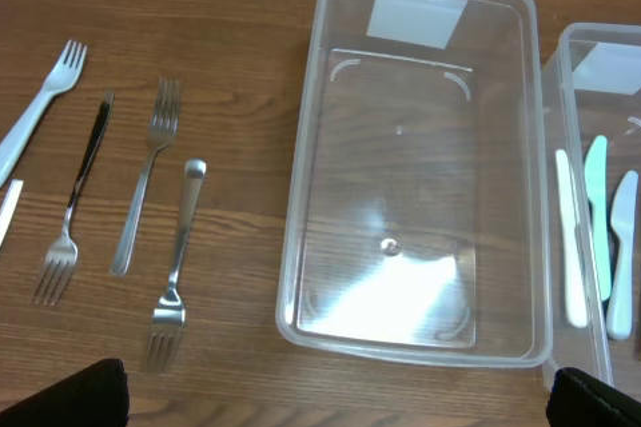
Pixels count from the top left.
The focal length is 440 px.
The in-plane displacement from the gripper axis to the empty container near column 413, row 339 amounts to 6.3 cm right and 17.8 cm down.
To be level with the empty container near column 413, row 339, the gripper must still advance 22.3 cm.
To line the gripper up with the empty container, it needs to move 6.3 cm right.
